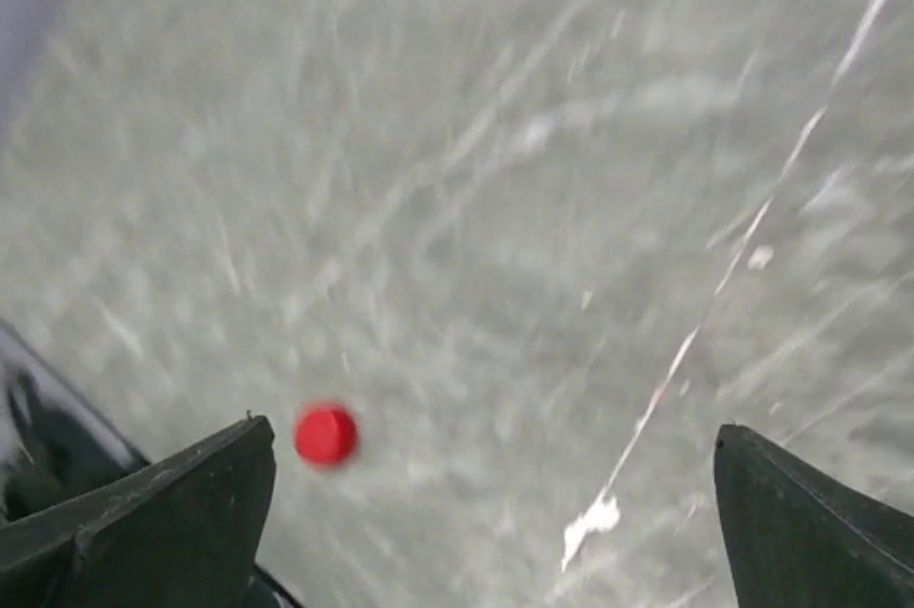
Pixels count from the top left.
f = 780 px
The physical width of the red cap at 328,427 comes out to 0.03 m.
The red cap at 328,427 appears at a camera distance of 0.39 m.
